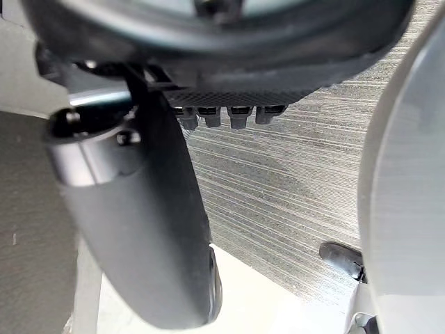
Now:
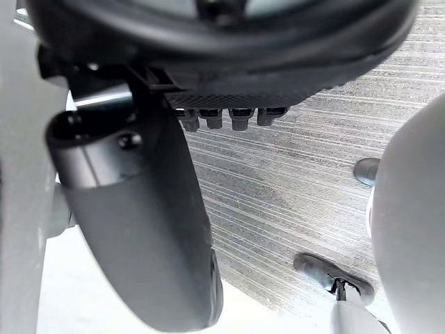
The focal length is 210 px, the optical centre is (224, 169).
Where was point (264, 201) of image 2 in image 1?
[289, 191]
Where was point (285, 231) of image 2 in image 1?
[310, 220]
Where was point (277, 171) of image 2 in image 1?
[302, 161]
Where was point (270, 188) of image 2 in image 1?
[294, 178]
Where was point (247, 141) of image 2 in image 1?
[270, 133]
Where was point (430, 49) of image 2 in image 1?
out of view
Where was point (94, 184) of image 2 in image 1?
on the gripper
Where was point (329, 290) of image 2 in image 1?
[356, 278]
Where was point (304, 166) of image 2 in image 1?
[329, 156]
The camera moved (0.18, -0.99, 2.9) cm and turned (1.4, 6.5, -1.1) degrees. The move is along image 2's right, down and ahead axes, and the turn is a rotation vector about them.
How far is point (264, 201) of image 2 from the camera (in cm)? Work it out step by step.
Same point in image 1: (289, 191)
Lens distortion: small
Corrected for the turn = (289, 191) rotated by (-1.4, -6.5, 1.1) degrees = (263, 197)
Shift in y = 197 - 201 = -4 px, too small to triangulate
Depth by eye ≈ 68.7 cm
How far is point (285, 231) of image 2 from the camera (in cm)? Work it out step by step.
Same point in image 1: (310, 220)
Lens distortion: small
Corrected for the turn = (310, 220) rotated by (-1.4, -6.5, 1.1) degrees = (283, 225)
Shift in y = 225 - 231 = -6 px, too small to triangulate
Depth by eye ≈ 65.6 cm
